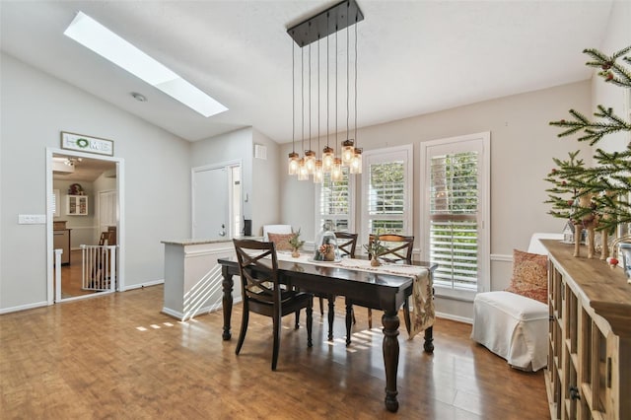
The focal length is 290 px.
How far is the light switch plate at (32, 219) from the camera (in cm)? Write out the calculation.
Edge pixels: (18, 219), (46, 219)
Physical size ≈ 38.0 cm
Size in pixels = 46 − 18 = 28 px
Depth = focal length × physical size / size in pixels = 290 × 38.0 / 28 = 393.6 cm
